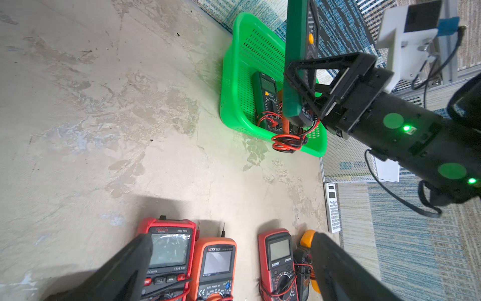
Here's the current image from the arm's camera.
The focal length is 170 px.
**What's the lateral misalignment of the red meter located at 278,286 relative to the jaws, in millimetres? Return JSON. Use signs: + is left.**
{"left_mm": -100}

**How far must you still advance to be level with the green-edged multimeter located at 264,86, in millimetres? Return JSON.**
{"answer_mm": 414}

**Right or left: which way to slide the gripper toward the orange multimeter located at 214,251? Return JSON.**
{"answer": "left"}

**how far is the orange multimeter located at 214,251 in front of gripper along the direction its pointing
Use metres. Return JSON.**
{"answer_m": 0.113}

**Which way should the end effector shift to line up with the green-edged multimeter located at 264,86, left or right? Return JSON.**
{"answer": "right"}

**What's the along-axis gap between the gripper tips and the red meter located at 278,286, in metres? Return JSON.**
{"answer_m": 0.135}

